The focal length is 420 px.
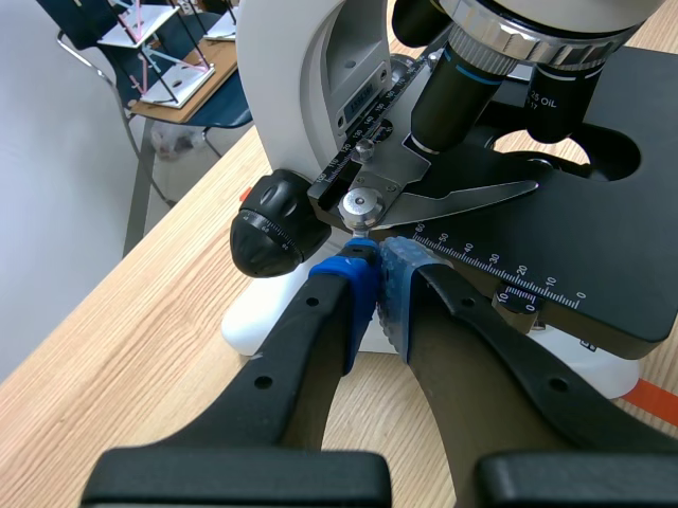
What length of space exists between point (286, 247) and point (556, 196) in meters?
0.135

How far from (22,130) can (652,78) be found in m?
1.299

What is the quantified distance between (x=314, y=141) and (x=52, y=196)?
3.866 feet

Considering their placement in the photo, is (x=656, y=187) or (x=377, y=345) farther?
(x=377, y=345)

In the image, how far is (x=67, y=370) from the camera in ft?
1.227

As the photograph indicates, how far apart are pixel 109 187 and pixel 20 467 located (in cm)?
115.4

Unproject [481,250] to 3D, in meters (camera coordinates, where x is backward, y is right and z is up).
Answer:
(-0.149, 0.050, 0.004)

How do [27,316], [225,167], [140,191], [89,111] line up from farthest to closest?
[140,191], [89,111], [27,316], [225,167]

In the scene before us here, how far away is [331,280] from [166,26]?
1.396 meters

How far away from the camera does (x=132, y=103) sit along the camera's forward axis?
3.574 ft

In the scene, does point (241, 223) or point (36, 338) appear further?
point (36, 338)

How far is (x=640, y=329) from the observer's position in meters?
0.125

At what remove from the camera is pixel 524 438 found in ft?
0.223

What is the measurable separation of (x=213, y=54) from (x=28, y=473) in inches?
43.37

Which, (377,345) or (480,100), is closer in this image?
(480,100)

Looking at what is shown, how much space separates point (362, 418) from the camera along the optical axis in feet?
1.001

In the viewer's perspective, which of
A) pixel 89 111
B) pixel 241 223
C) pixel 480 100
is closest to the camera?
pixel 480 100

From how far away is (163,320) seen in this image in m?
0.381

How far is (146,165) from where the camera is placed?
4.984ft

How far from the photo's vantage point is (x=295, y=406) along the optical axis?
67 millimetres

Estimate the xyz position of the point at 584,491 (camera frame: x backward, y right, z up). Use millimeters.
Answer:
(-43, 25, -24)

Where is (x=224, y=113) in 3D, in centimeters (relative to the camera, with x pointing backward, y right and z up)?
(-100.8, -28.8, 36.0)

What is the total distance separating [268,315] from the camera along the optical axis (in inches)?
11.85
